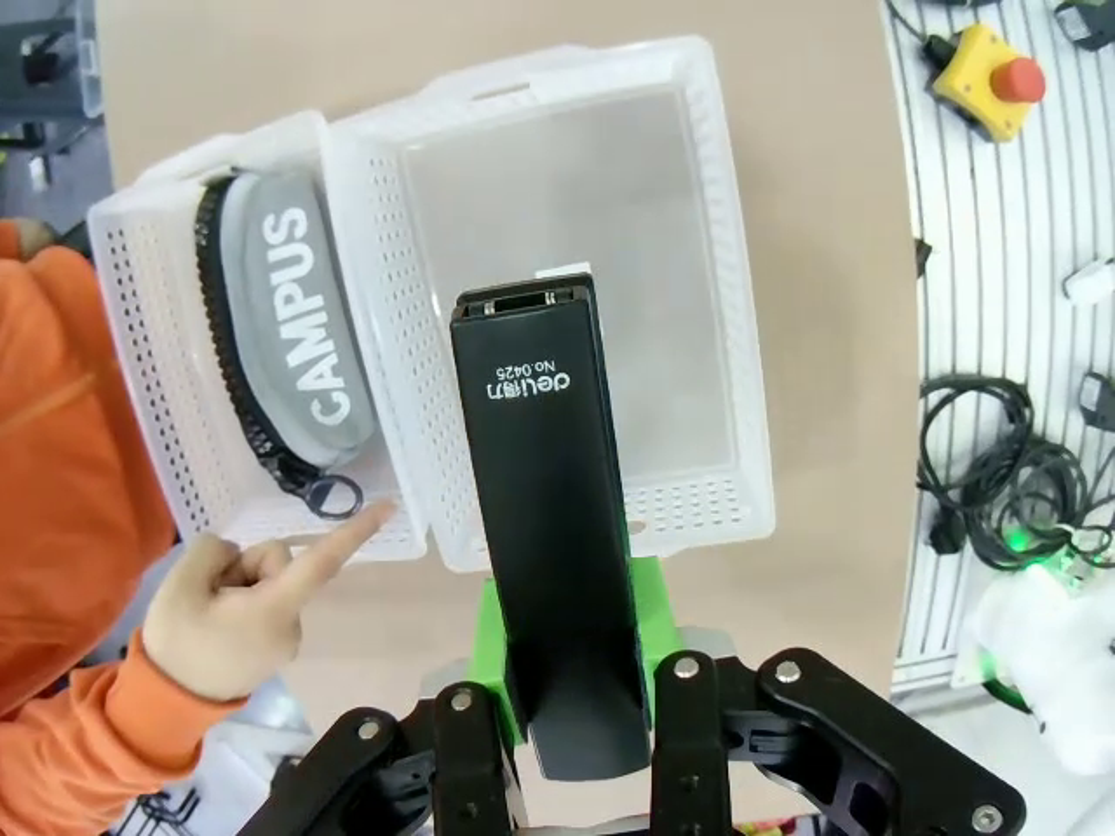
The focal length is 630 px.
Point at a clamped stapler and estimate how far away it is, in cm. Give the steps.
Position in the image: (544, 505)
Endpoints: (487, 540), (625, 521)
Span in the image = sqrt((625 - 487)^2 + (540 - 521)^2) = 139 px
True span: about 2.7 cm
Depth = focal length * true span / span in the image = 630 * 2.7 / 139 = 12.2 cm
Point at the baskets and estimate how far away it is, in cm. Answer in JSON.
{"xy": [697, 505], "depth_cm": 40.8}
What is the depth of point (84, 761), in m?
0.262
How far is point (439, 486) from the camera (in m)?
0.405
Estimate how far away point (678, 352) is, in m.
0.408
